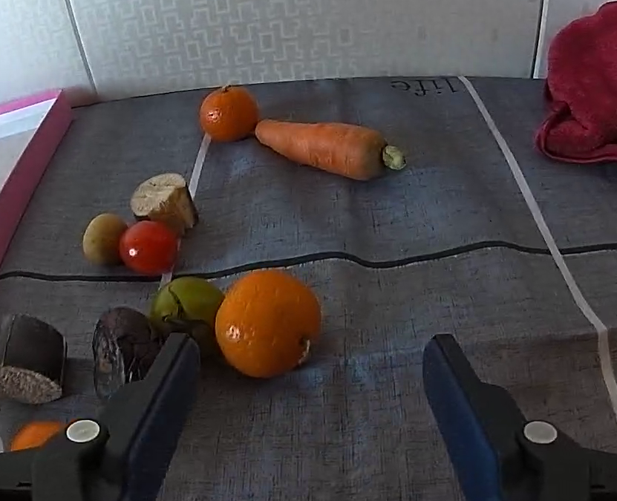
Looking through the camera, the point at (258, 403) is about 16.8 cm away.
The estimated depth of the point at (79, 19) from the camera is 31.4 cm.
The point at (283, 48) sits 33.8 cm from the camera.
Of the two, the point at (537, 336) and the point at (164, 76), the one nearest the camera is the point at (537, 336).
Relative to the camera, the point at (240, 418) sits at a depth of 16.5 cm.
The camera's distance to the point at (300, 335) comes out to 16.0 cm.
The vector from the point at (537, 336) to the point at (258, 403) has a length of 11.6 cm.
